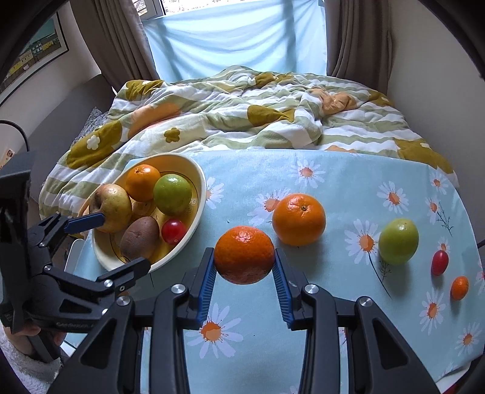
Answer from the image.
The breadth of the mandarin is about 3.6 cm.
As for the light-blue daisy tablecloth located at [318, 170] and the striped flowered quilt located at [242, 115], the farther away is the striped flowered quilt.
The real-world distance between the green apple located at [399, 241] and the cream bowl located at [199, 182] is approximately 25.4 cm.
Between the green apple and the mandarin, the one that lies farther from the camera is the green apple.
